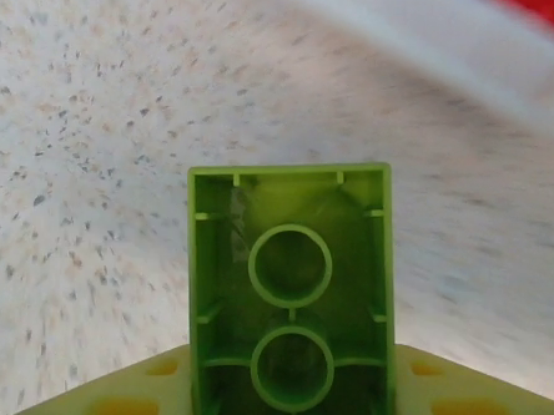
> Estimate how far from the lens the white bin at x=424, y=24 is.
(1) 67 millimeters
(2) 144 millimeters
2
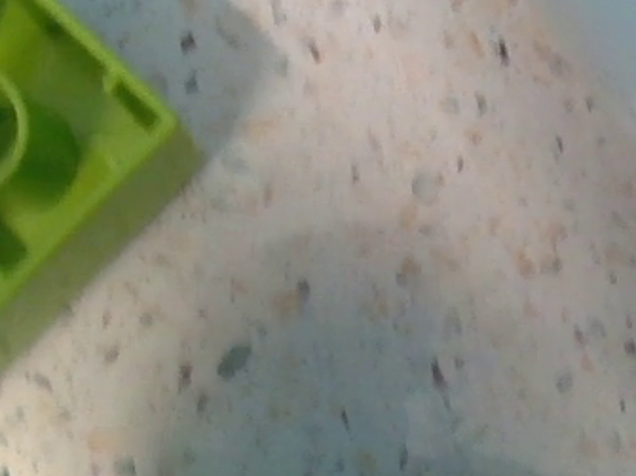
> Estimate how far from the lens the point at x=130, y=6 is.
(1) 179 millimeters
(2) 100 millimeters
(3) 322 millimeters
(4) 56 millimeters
2
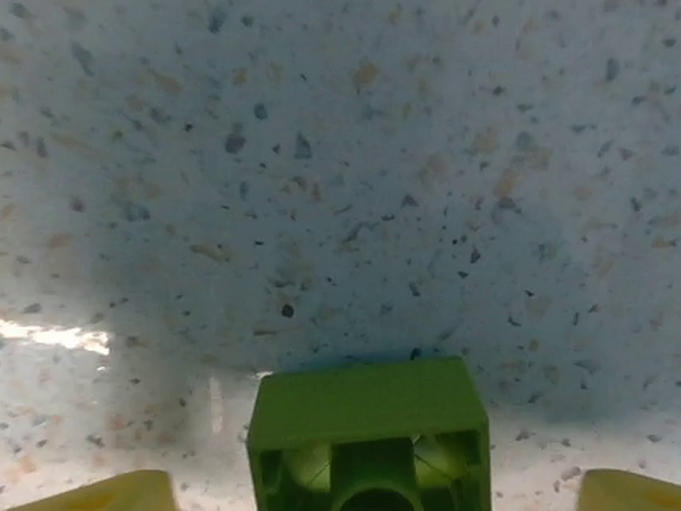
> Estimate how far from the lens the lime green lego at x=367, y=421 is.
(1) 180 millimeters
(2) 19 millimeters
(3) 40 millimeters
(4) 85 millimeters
4
